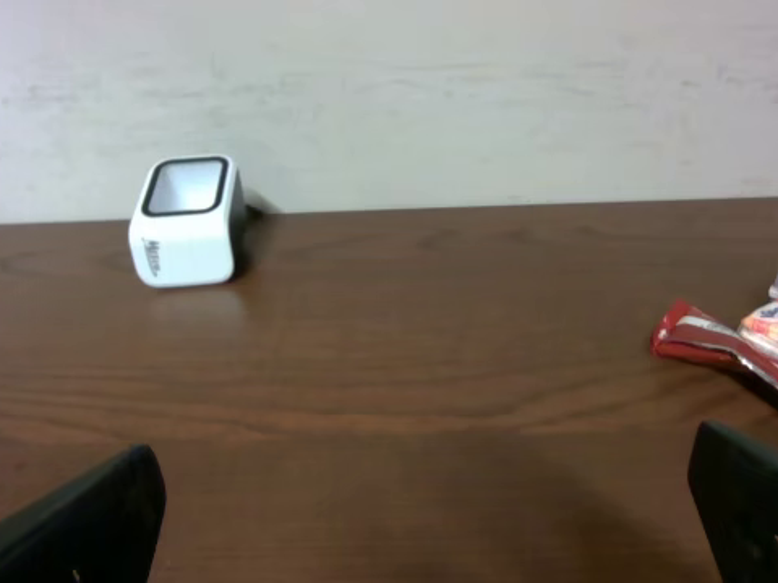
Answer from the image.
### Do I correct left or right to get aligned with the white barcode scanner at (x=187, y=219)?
Left

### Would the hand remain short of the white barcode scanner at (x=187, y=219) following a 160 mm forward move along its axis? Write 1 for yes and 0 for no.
1

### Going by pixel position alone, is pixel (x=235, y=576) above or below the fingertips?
Below

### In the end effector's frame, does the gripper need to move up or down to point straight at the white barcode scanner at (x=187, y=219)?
Down

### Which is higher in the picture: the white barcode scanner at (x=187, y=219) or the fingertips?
The white barcode scanner at (x=187, y=219)

